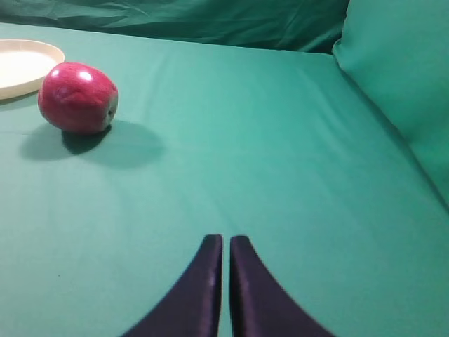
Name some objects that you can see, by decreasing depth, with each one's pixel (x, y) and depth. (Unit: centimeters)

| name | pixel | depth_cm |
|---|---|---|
| beige round plate | [24, 64] | 52.7 |
| red apple | [76, 97] | 35.2 |

